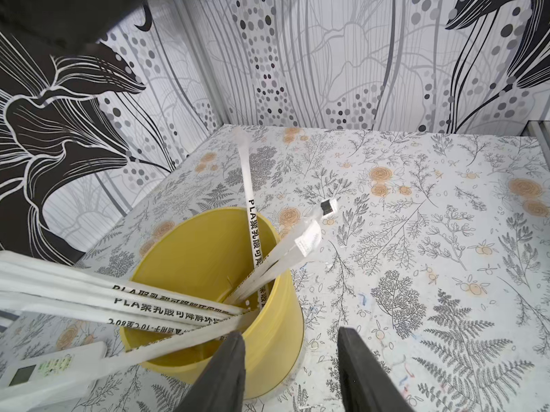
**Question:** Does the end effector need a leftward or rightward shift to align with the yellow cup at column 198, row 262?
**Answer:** left

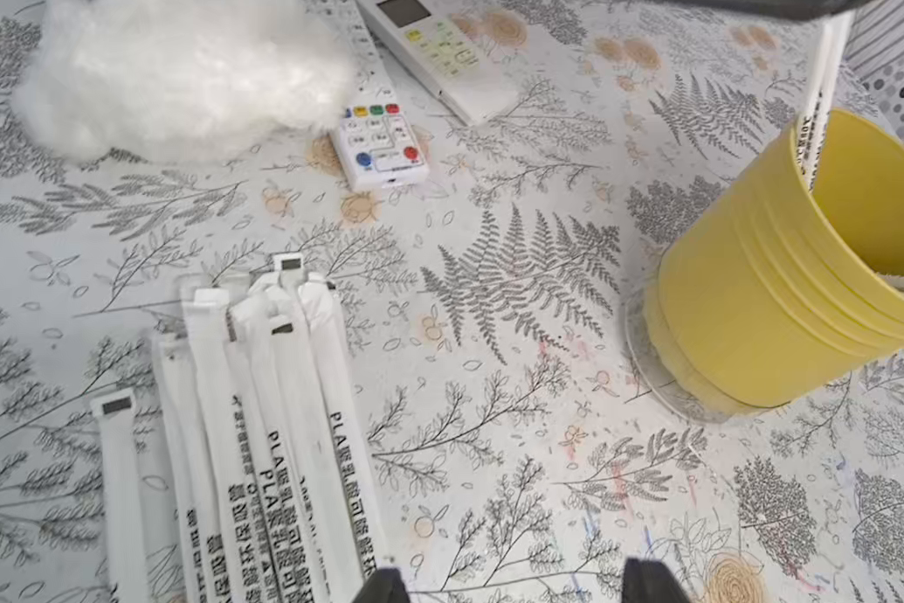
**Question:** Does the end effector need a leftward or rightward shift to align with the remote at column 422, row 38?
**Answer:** left

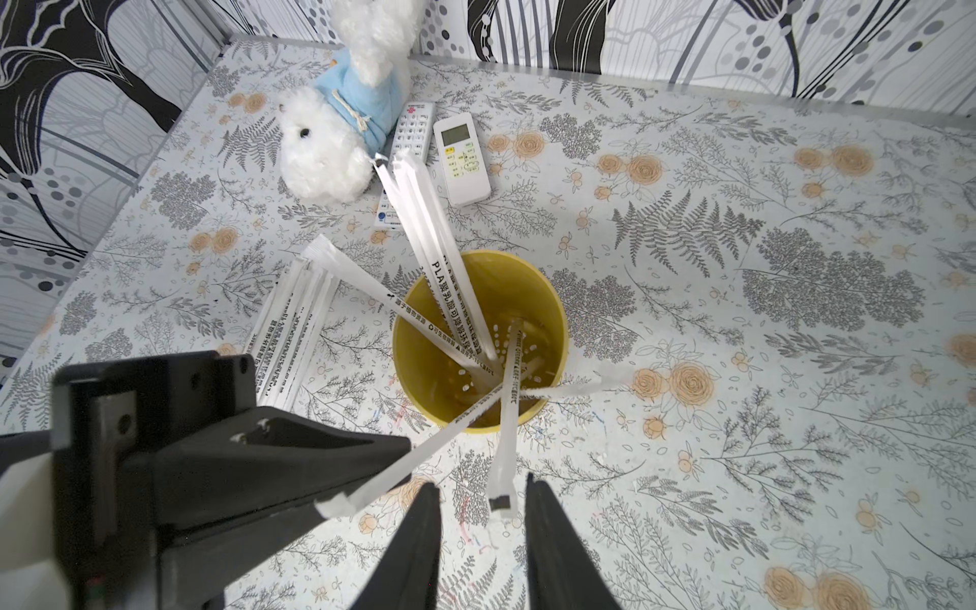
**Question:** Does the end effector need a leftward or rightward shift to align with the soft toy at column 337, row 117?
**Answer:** left

